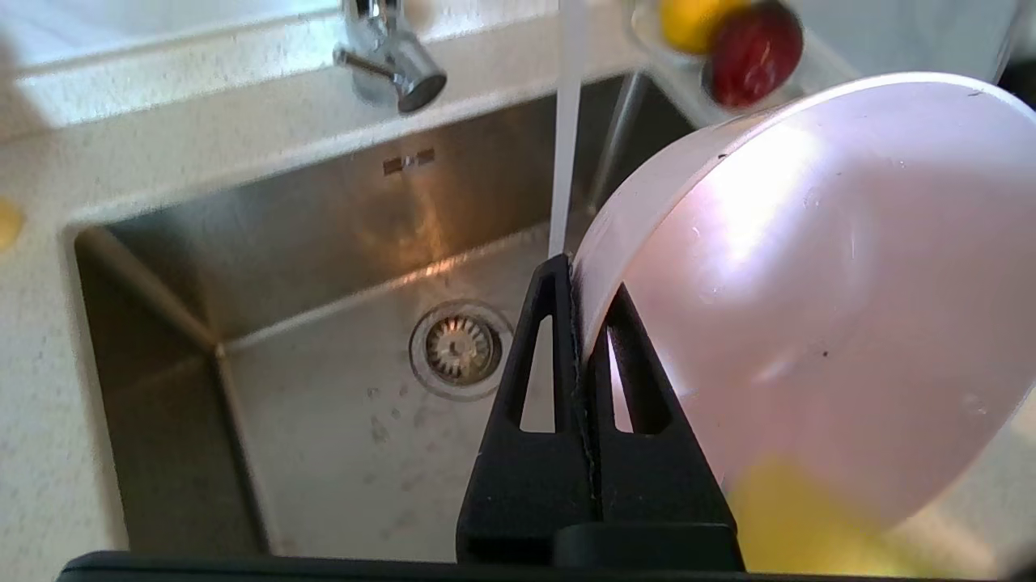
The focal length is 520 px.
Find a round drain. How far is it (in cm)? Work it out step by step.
Pixel: (462, 332)
Opposite edges: (443, 396), (473, 301)
Size in the image = √((473 − 443)² + (396 − 301)²) = 100 px
Real size ≈ 11.3 cm
Depth = focal length × real size ÷ size in the image = 520 × 11.3 ÷ 100 = 58.8 cm
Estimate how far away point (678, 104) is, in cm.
49.5
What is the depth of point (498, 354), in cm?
57.4
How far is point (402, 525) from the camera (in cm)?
48.4
